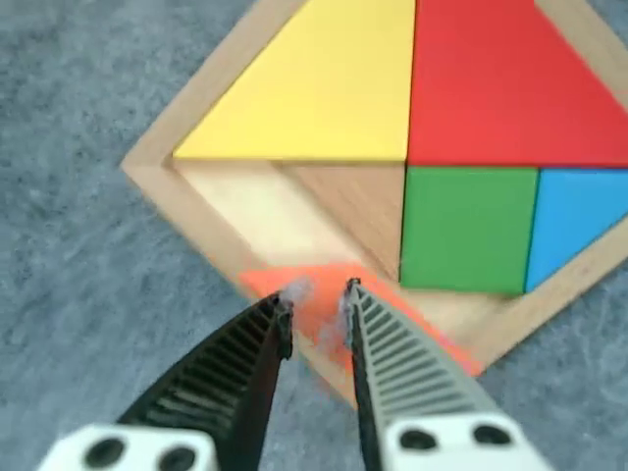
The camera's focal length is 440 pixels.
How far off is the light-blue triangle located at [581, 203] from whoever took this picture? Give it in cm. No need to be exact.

I'd say 12 centimetres.

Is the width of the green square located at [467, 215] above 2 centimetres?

yes

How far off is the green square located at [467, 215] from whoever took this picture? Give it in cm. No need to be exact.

Maybe 12 centimetres.

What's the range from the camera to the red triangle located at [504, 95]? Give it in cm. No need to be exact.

Roughly 11 centimetres from the viewpoint.

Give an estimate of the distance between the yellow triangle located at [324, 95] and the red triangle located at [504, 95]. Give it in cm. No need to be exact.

My estimate is 5 centimetres.

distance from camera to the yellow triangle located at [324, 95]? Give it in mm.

Approximately 119 millimetres.

